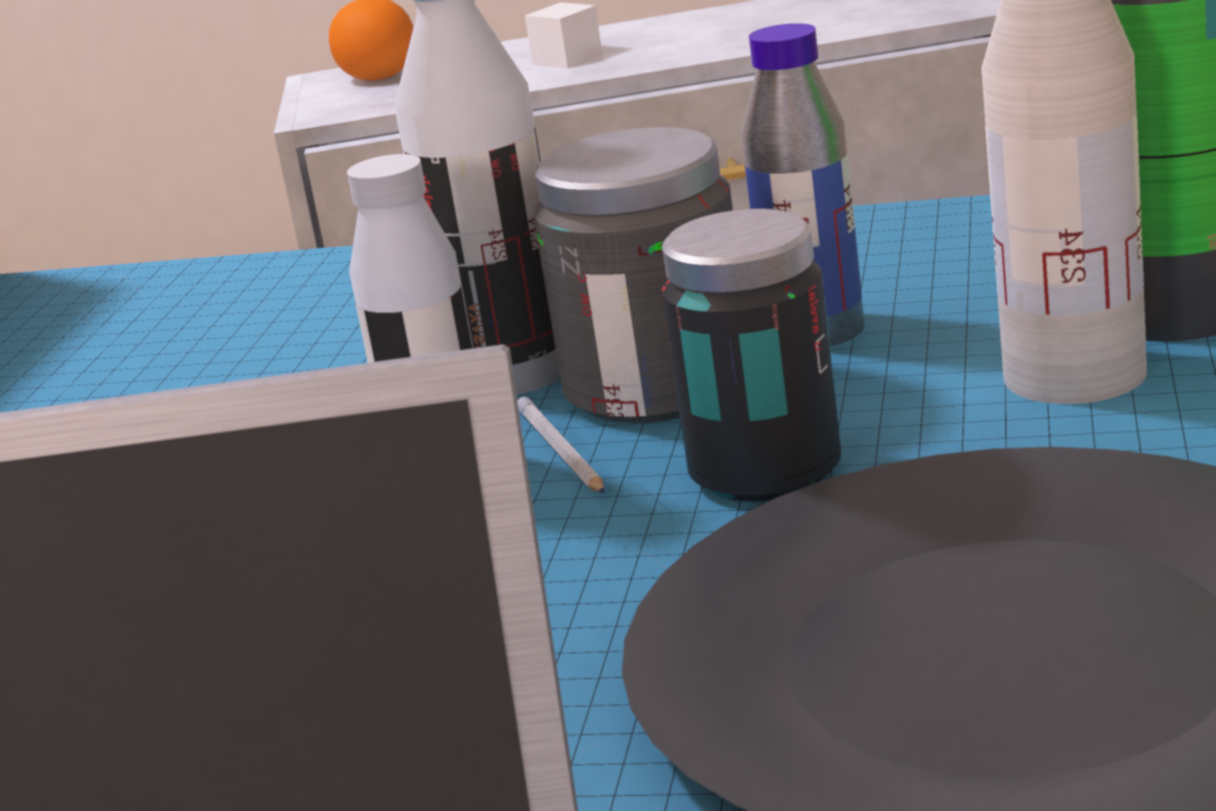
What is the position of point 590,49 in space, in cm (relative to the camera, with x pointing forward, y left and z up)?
(176.3, 1.5, 30.8)

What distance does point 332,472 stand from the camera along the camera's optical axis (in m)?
0.409

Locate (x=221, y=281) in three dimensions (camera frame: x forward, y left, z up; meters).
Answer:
(1.153, 0.219, 0.070)

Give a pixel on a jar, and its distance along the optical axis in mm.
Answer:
(619, 260), 856 mm

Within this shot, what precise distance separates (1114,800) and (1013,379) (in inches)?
12.22

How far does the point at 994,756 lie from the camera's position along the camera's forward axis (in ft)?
2.036

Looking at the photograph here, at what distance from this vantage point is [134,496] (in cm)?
41.1

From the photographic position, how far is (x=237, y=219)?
12.834ft

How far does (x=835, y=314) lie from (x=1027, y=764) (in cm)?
35.6

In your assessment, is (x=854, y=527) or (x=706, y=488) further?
(x=706, y=488)

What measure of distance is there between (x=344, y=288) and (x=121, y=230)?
2.909 metres

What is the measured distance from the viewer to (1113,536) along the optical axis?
73.0cm

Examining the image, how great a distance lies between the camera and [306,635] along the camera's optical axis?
414 millimetres

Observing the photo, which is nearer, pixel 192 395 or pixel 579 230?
pixel 192 395

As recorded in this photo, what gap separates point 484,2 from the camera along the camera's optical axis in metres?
3.791

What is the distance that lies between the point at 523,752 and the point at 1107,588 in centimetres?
34.1

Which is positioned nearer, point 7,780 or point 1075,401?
point 7,780

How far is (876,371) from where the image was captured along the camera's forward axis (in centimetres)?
90.7
